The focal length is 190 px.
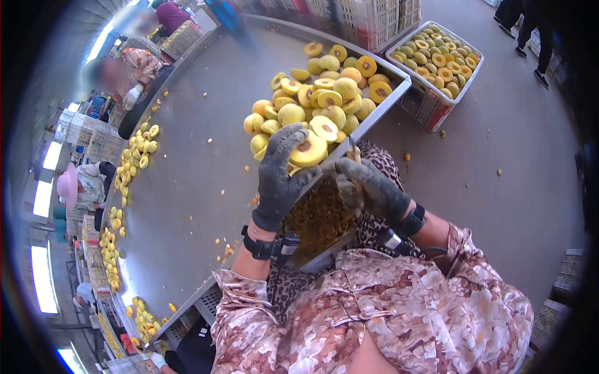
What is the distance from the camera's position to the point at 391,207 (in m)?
0.30

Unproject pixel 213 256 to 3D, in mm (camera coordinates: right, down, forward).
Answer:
(-295, 220, 548)

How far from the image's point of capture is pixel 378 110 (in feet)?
1.37

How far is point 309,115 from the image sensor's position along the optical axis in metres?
0.50

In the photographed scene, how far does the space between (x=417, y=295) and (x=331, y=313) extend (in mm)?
102

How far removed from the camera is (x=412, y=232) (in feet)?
0.96

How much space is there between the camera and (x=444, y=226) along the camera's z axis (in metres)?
0.27

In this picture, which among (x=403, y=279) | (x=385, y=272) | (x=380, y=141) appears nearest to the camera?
(x=403, y=279)

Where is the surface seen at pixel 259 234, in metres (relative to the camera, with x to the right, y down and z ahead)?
(-0.074, 0.074, 0.304)

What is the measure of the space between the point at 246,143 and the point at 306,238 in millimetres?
413

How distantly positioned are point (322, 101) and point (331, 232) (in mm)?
477

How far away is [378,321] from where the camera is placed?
14.7 centimetres

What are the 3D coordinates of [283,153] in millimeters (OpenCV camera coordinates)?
(-30, -52, 279)

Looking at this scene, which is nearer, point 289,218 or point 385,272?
point 385,272

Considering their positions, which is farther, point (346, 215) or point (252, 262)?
point (346, 215)

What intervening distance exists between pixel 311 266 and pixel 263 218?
35.3 centimetres

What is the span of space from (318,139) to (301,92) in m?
0.24

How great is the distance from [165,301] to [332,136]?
3.257 ft

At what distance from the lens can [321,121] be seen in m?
0.40

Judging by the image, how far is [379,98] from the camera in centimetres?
45.6

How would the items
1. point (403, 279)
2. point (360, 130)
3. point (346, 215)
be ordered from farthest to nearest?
point (346, 215) → point (360, 130) → point (403, 279)

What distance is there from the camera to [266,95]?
61.9 centimetres
